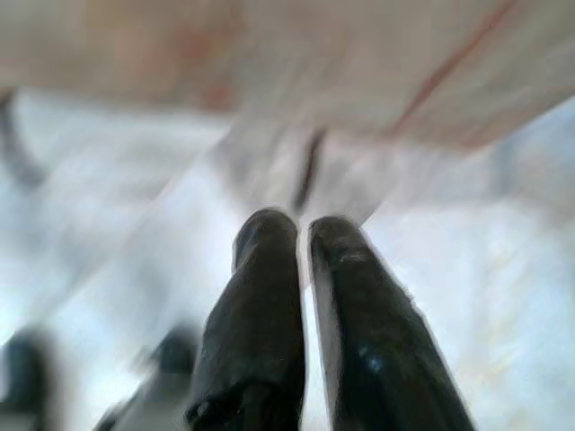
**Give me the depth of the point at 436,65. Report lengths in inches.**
It's 13.0 in away.

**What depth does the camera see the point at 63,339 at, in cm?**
About 60.5 cm from the camera.

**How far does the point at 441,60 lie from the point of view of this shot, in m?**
0.324 m, roughly.

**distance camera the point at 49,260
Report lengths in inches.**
Maybe 24.4 in.

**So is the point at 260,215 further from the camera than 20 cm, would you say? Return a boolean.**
false

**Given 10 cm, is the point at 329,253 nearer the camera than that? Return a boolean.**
true

